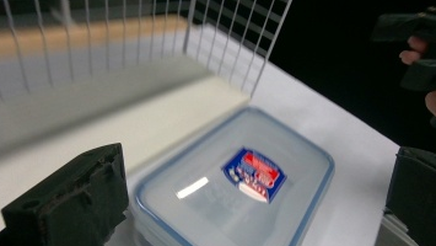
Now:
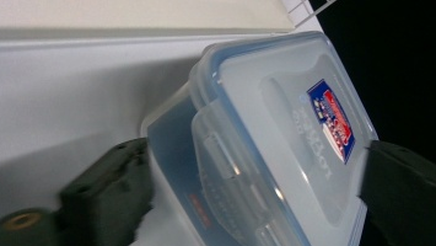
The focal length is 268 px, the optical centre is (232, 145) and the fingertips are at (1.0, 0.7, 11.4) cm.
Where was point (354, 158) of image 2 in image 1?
[284, 191]
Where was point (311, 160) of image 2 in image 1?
[226, 216]
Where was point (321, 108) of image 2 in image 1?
[237, 173]
